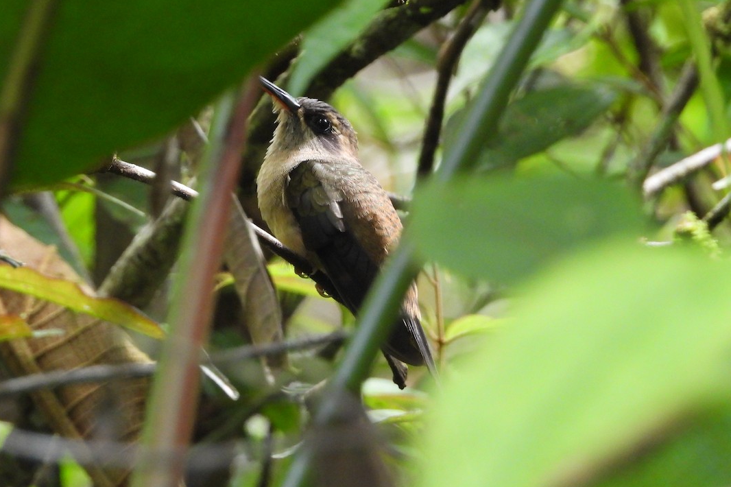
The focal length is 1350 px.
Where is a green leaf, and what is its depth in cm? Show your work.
Pixel: (516, 221)
Edge pixels: (407, 232), (638, 209)
Apparent size = sqrt((638 - 407)^2 + (232 - 209)^2) = 232 px
True size: about 5.2 cm
Depth = focal length * true size / apparent size = 1350 * 5.2 / 232 = 30.3 cm
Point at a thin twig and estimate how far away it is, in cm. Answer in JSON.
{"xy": [131, 368], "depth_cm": 41.3}
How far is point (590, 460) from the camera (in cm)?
28.6
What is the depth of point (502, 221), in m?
0.302
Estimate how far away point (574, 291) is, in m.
0.291
